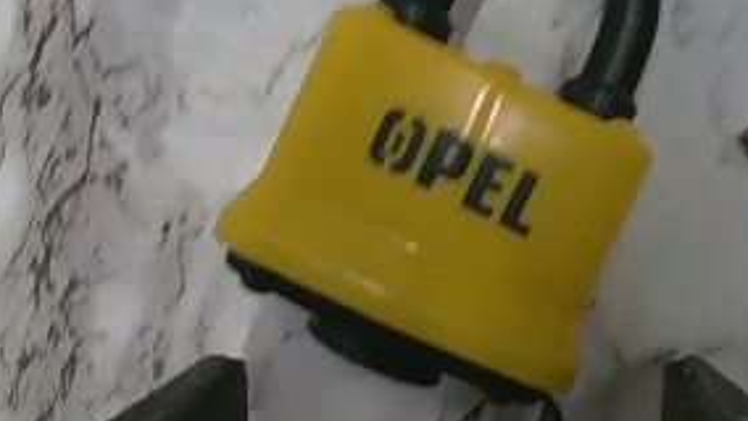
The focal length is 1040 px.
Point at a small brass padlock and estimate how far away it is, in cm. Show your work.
Location: (441, 203)
Endpoints: (258, 174), (594, 283)
Size in the image = sqrt((594 - 258)^2 + (283 - 174)^2) = 353 px
True size: about 4.4 cm
Distance = focal length * true size / size in the image = 1040 * 4.4 / 353 = 13.0 cm
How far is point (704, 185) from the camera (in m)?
0.149
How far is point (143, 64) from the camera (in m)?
0.153
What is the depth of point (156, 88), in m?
0.153
